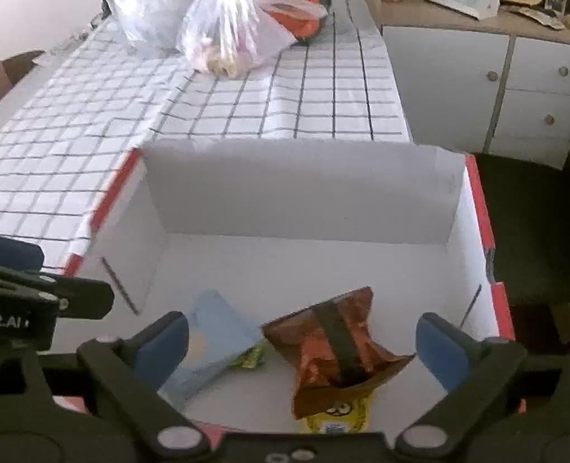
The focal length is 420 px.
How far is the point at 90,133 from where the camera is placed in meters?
0.552

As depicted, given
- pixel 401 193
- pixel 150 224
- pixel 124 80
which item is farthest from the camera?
pixel 124 80

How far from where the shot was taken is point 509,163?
907 millimetres

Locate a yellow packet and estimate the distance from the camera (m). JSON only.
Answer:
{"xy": [338, 416], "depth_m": 0.258}

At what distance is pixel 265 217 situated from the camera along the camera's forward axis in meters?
0.370

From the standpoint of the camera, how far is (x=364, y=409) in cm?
25.9

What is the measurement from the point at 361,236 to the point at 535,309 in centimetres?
93.8

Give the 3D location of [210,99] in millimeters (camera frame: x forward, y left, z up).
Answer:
(584, 111, 192)

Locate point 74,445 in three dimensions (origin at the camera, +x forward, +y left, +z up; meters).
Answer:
(0.051, 0.032, -0.032)

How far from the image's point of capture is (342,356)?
0.236m

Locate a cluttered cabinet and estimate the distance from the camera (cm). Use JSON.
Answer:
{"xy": [497, 59], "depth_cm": 74.0}

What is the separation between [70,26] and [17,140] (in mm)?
676

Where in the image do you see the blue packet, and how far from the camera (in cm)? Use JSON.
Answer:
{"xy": [213, 343], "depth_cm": 29.4}

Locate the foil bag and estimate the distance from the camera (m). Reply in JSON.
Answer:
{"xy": [335, 343], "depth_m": 0.241}

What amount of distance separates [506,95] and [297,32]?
1.636 ft

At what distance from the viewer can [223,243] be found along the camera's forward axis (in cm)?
38.9

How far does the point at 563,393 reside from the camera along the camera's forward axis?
0.060m

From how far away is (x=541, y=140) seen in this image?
2.840ft

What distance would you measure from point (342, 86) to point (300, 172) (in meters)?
0.302

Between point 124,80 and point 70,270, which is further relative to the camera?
point 124,80

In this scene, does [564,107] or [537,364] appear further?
[564,107]
